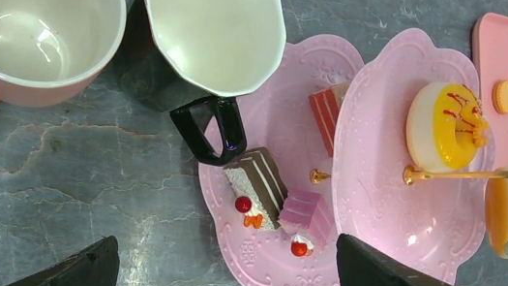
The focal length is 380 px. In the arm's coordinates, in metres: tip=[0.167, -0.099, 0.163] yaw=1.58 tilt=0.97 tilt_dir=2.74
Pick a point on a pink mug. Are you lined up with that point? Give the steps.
Pink mug: at (28, 33)
Spot straight below the gripper: (123, 223)
Error right in the image: about -0.063 m
Error up in the image: about 0.128 m
Image right, in the arm's axes = (cos(yaw), sin(yaw)) = (cos(1.58), sin(1.58)) = (-0.009, 1.000)
Image up, in the arm's axes = (-sin(yaw), cos(yaw)) = (-1.000, -0.009)
Move = error right * image right + error up * image up = -0.063 * (-0.009, 1.000) + 0.128 * (-1.000, -0.009) = (-0.127, -0.064) m
New position = tip + move = (0.167, -0.099) + (-0.127, -0.064) = (0.040, -0.163) m
Length of the move = sqrt((-0.127)^2 + (-0.064)^2) = 0.142 m
Lined up (within 0.02 m)? 0.142 >= 0.02, so no
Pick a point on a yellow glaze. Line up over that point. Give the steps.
Yellow glaze: at (459, 124)
Spot straight below the gripper: (123, 223)
Error right in the image: about 0.198 m
Error up in the image: about 0.069 m
Image right, in the arm's axes = (cos(yaw), sin(yaw)) = (cos(1.58), sin(1.58)) = (-0.009, 1.000)
Image up, in the arm's axes = (-sin(yaw), cos(yaw)) = (-1.000, -0.009)
Move = error right * image right + error up * image up = 0.198 * (-0.009, 1.000) + 0.069 * (-1.000, -0.009) = (-0.071, 0.197) m
New position = tip + move = (0.167, -0.099) + (-0.071, 0.197) = (0.096, 0.098) m
Length of the move = sqrt((-0.071)^2 + 0.197^2) = 0.209 m
Lined up before moving (within 0.02 m)? 0.209 >= 0.02, so no
